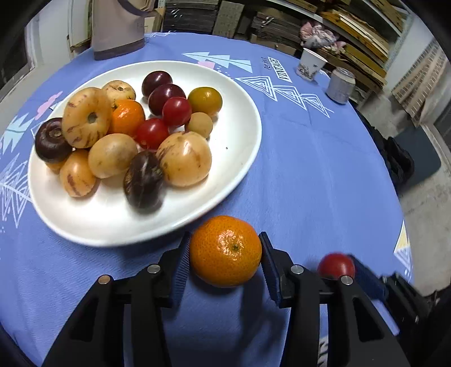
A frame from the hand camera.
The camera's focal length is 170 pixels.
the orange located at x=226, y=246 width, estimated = 1.7 inches
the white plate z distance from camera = 4.3 inches
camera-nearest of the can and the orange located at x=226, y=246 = the orange
